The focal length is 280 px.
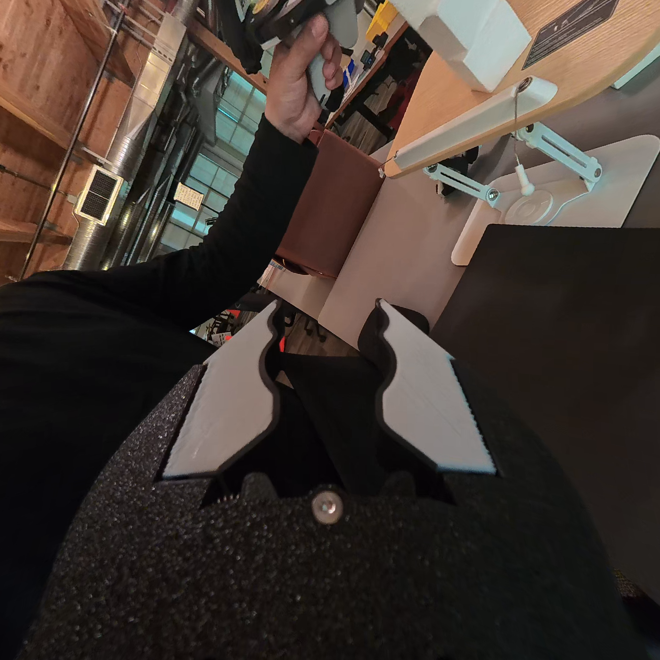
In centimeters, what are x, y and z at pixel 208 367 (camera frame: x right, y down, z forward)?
(-4.0, 1.2, 9.1)

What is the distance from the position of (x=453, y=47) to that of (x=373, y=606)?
429mm

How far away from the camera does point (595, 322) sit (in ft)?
0.937

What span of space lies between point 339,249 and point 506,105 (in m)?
0.687

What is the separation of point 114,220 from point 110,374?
5.173 meters

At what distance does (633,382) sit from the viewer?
245 mm

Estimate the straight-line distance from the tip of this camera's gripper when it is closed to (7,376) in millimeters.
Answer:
286

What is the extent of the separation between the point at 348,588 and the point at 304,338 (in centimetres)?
311.9

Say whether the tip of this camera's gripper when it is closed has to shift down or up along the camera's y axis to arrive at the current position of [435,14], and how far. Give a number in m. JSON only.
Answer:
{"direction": "up", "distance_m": 0.281}

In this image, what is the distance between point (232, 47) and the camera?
32.4 centimetres

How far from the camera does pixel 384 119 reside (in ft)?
9.313

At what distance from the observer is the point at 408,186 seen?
75.0 cm

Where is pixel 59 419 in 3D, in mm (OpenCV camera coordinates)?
(-217, 71, 222)

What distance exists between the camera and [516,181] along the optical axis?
44.9 cm

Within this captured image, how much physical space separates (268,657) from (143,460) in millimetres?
46

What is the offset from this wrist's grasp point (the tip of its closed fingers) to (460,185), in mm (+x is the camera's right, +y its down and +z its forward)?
(205, -212, 282)

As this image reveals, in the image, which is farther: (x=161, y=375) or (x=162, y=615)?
(x=161, y=375)

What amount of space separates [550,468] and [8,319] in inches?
17.04

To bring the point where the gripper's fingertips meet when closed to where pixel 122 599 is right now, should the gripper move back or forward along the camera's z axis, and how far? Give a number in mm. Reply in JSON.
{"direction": "back", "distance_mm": 112}

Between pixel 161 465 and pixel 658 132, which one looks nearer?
pixel 161 465

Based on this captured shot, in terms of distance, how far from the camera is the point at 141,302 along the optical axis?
0.419m

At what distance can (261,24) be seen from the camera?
292 millimetres

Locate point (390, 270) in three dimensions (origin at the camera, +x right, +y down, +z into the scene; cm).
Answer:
(14.7, -14.5, 67.0)

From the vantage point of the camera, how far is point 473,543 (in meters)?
0.047

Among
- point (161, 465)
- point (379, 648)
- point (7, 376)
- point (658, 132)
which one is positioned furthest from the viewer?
point (658, 132)

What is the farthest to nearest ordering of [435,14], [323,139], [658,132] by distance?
[323,139]
[658,132]
[435,14]
